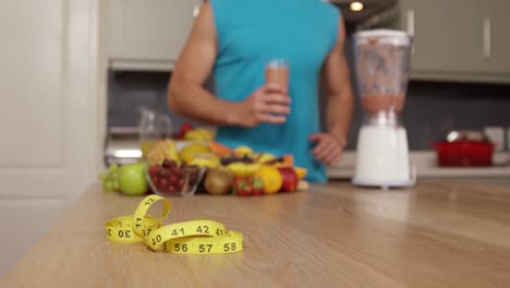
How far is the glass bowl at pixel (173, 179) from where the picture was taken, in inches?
approximately 88.4in
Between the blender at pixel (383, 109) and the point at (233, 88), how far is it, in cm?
approximately 47.9cm
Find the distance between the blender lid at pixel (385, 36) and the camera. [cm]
approximately 253.4cm
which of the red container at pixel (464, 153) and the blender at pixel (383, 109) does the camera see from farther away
the red container
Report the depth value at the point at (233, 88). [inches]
approximately 112.4in
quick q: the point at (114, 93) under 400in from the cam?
yes
